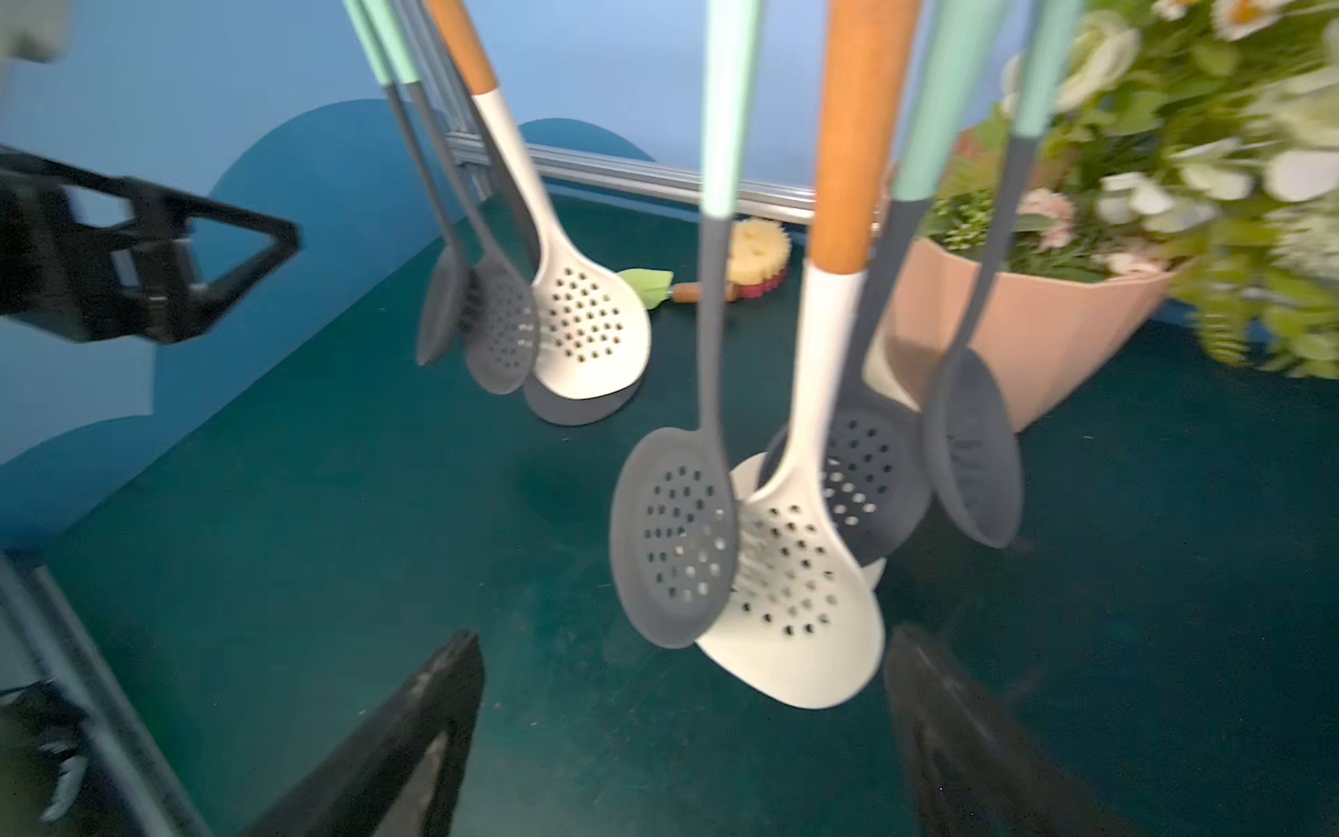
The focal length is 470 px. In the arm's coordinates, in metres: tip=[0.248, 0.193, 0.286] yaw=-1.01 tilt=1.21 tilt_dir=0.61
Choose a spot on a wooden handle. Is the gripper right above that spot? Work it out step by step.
Wooden handle: at (853, 154)
Where the gripper would land: (732, 793)
Gap right in the picture ≈ 0.047 m
Gap up in the picture ≈ 0.095 m
Picture right, in the arm's axes = (cos(yaw), sin(yaw)) = (cos(-1.01), sin(-1.01)) = (0.532, -0.847)
Picture up, in the arm's axes = (-sin(yaw), cos(yaw)) = (0.847, 0.532)
Move = gap right * picture right + gap up * picture up = 0.047 * (0.532, -0.847) + 0.095 * (0.847, 0.532) = (0.105, 0.011) m
Target = tip + move = (0.248, 0.193) + (0.105, 0.011) = (0.353, 0.204) m
Length of the move = sqrt(0.105^2 + 0.011^2) = 0.106 m
Lined up (within 0.02 m)? 0.106 >= 0.02, so no
